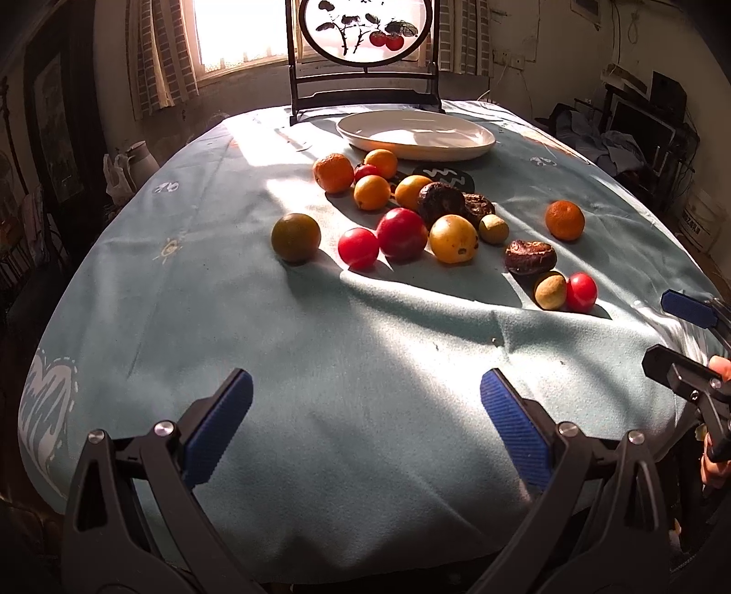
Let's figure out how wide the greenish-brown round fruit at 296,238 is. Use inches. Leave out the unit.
1.5

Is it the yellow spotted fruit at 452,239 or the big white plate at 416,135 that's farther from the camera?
big white plate

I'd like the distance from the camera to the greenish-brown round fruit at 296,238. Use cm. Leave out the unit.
20.1

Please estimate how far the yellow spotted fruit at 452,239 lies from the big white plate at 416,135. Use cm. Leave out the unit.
33.6

